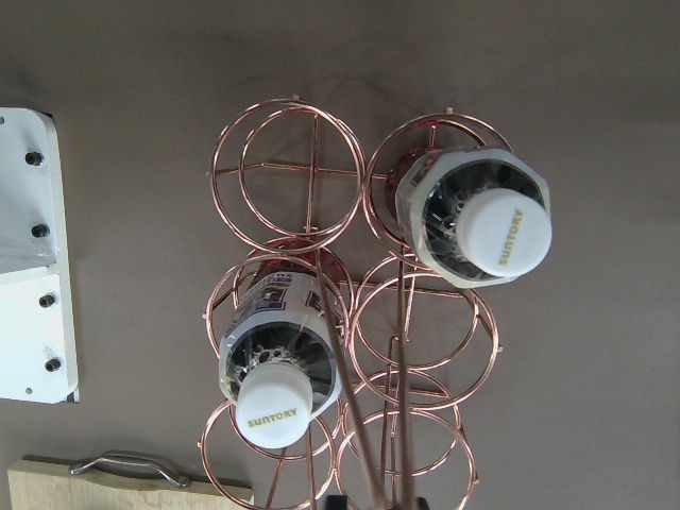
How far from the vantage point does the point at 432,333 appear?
405mm

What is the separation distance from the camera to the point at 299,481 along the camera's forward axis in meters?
0.445

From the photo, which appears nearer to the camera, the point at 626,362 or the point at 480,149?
the point at 480,149

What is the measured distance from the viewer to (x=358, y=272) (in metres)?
0.401

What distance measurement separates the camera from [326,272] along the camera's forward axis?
1.217ft

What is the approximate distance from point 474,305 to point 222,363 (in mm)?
221

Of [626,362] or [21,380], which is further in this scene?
[21,380]

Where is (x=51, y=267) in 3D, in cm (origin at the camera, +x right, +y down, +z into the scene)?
(-24.0, 0.8, 40.9)

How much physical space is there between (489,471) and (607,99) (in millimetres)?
312

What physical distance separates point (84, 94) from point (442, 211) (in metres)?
0.335

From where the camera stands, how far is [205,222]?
40.6cm

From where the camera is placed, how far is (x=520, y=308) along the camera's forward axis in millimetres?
393

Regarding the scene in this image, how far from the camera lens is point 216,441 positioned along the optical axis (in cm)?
44.6

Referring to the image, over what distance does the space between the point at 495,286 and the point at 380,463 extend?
17.7 centimetres

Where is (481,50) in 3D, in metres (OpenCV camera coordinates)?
(0.102, -0.150, 0.358)

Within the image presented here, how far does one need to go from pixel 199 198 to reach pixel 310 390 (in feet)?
0.809

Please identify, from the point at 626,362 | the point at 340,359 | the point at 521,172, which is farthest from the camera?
the point at 626,362

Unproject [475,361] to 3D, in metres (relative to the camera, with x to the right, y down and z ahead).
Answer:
(0.111, 0.085, 0.406)

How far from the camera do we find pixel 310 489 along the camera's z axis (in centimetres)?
43.5

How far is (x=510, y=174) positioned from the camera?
204 mm

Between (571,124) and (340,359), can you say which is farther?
(571,124)

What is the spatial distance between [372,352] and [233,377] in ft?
0.647

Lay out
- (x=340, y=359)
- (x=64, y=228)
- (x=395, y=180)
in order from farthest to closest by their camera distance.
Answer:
(x=64, y=228), (x=395, y=180), (x=340, y=359)
